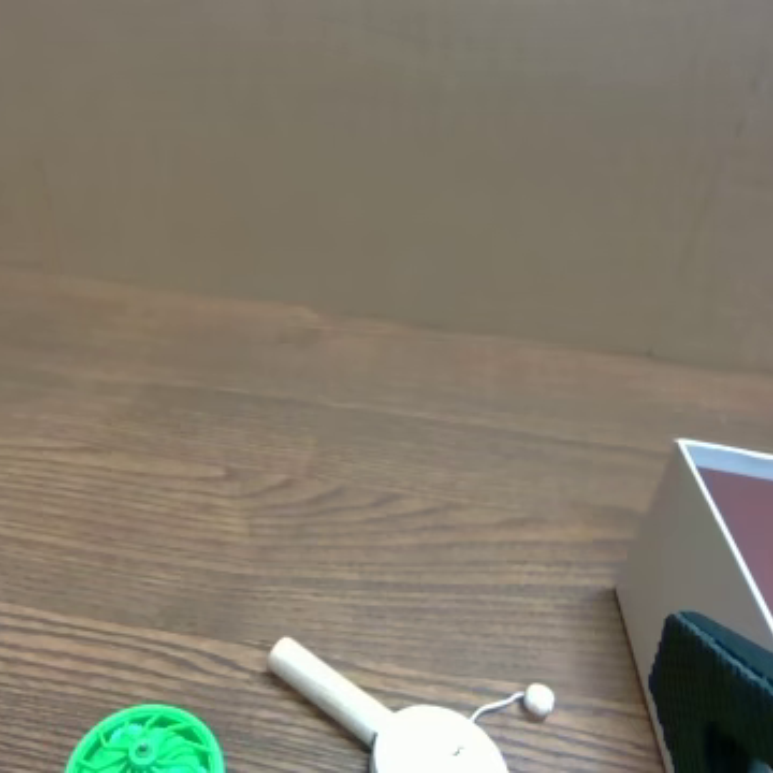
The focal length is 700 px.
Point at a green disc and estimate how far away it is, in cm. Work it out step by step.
Position in the image: (153, 739)
Edge pixels: (82, 738), (215, 738)
Apparent size = 215 - 82 = 133 px
Physical size: about 4.4 cm
Depth = focal length * physical size / apparent size = 700 * 4.4 / 133 = 23.2 cm
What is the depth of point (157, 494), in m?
0.382
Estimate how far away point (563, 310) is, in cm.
60.0
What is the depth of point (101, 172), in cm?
58.3
